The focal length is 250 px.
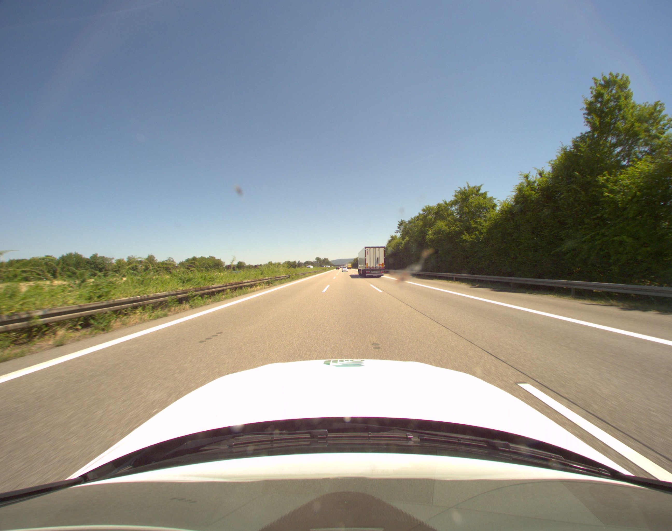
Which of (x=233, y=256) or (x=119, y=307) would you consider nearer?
(x=119, y=307)

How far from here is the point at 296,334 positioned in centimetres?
571

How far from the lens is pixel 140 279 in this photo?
391 inches

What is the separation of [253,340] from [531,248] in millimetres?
18070

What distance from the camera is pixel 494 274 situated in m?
20.1

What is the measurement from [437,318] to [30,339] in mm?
9459

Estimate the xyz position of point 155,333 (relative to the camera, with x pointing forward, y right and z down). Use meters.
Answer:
(6.00, -4.41, 1.64)

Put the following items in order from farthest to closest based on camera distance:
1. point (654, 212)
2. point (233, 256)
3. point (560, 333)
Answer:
point (233, 256) → point (654, 212) → point (560, 333)

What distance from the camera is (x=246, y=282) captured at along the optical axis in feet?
54.6

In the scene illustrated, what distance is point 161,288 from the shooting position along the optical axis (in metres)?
9.26

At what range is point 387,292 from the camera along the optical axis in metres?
14.6

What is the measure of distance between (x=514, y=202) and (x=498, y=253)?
3845 millimetres

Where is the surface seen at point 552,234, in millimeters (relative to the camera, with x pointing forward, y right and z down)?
(14566, 12257, -1699)

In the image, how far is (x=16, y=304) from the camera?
4.86 metres

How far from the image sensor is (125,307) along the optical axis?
7421 millimetres

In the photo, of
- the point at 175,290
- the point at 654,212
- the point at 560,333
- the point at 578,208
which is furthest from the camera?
the point at 578,208

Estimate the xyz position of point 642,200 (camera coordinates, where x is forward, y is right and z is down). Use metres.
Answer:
(10.70, 12.83, -2.66)

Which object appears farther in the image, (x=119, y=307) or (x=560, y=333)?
(x=119, y=307)

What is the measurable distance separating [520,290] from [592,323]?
323 inches

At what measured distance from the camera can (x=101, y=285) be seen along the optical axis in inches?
264

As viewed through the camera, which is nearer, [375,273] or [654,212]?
[654,212]

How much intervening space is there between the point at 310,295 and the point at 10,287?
32.7 ft

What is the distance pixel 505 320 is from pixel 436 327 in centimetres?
222
